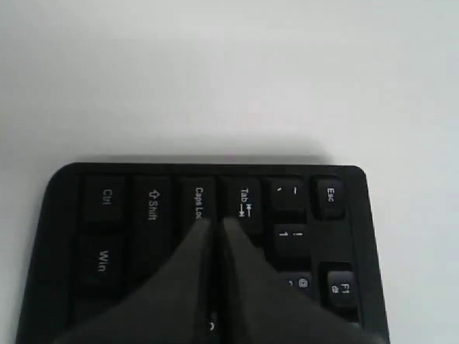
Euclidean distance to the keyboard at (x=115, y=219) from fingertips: 52 mm
